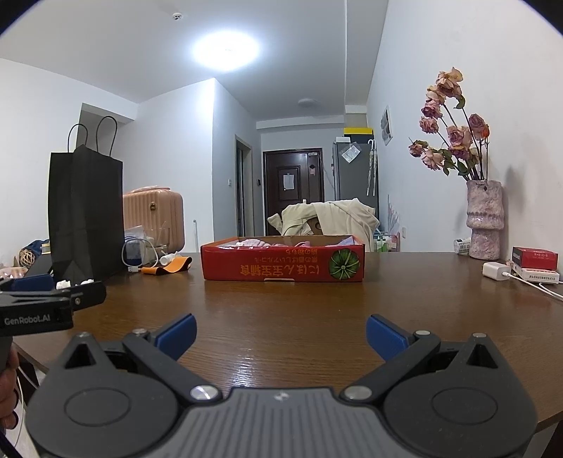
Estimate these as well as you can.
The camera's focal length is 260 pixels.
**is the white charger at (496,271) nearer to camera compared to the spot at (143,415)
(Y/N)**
N.

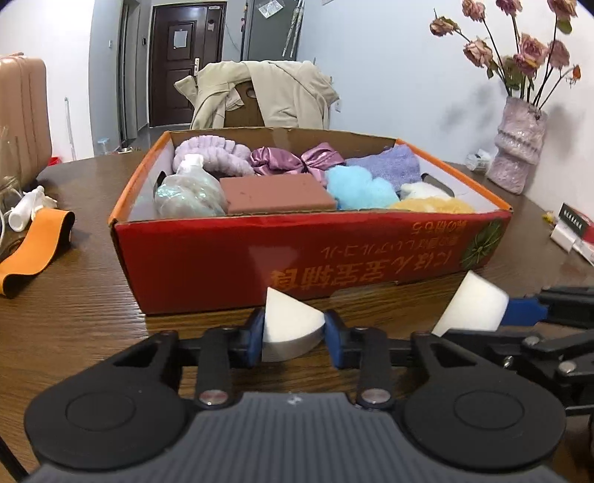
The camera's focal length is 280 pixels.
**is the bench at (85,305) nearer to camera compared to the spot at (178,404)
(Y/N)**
N.

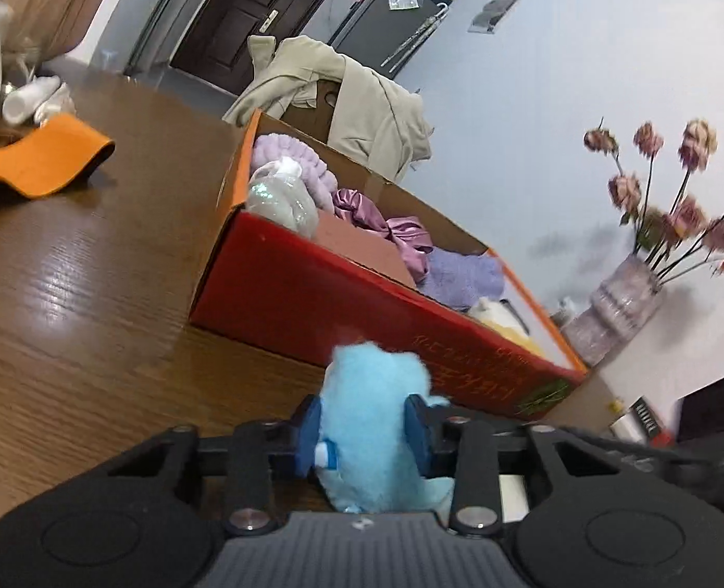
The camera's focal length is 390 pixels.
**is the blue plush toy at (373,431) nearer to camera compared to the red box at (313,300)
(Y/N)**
Y.

